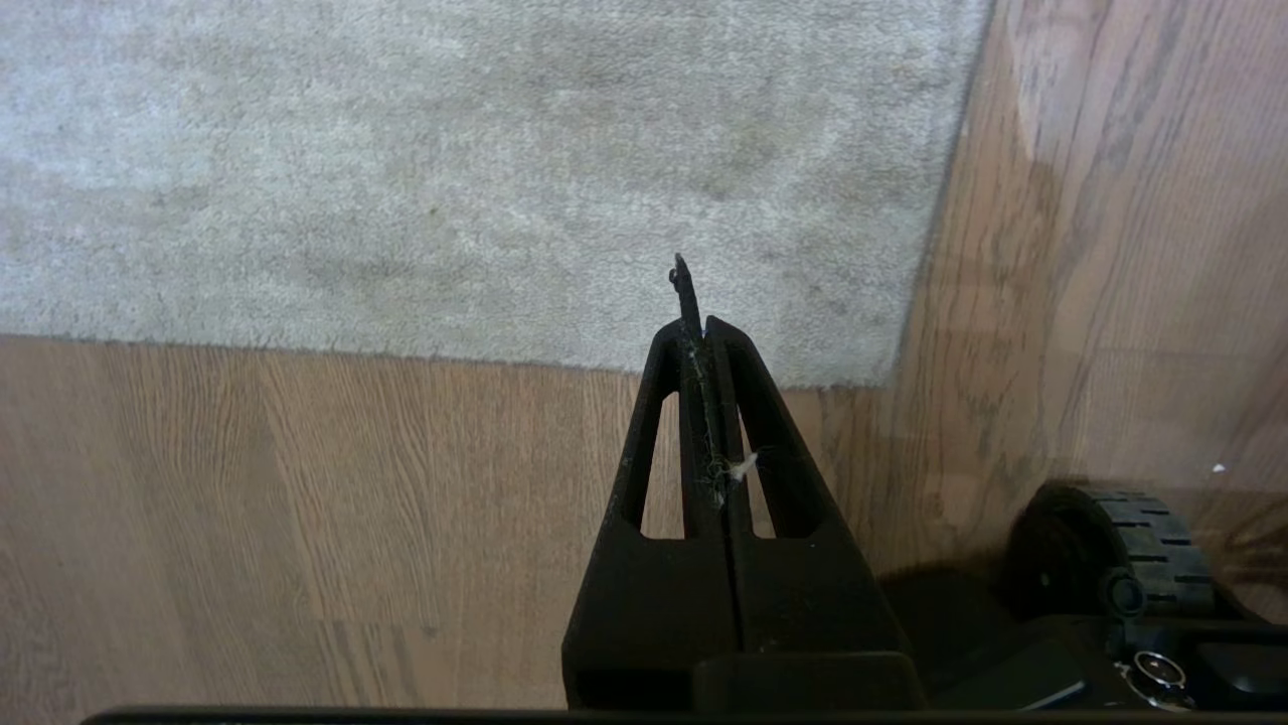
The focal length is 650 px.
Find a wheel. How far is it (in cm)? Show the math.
Pixel: (1089, 532)
Opposite edges: (1007, 550), (1197, 549)
Span in pixels = √((1197 - 1007)² + (550 - 549)²) = 190 px
Real span ≈ 13.8 cm
Distance = focal length · real span / span in pixels = 650 · 13.8 / 190 = 47.2 cm
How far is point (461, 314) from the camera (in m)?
0.47
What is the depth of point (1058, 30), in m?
0.39
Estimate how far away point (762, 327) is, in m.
0.46
